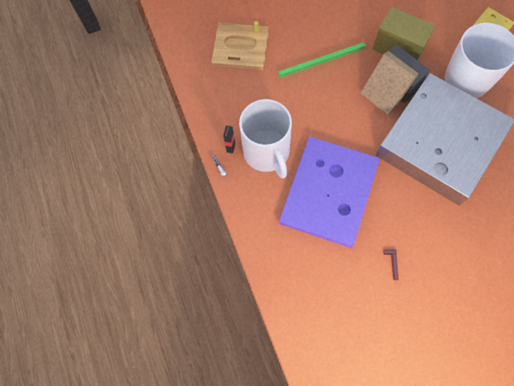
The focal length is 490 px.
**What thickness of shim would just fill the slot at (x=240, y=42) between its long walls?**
Approximately 3 centimeters.

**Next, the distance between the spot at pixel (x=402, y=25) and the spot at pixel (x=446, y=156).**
Approximately 26 centimeters.

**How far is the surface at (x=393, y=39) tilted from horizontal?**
Approximately 89 deg.

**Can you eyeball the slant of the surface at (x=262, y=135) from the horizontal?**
Approximately 1 deg.

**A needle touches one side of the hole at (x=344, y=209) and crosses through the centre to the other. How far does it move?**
Approximately 2 centimeters.

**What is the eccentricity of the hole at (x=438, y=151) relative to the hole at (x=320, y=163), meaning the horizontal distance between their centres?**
Approximately 20 centimeters.

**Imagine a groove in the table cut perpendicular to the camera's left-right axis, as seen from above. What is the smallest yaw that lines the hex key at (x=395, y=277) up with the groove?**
Approximately 5 deg.

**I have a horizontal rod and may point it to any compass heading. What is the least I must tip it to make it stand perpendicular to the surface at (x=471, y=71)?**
Approximately 1 deg.

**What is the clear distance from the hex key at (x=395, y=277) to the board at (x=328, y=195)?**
Approximately 5 centimeters.

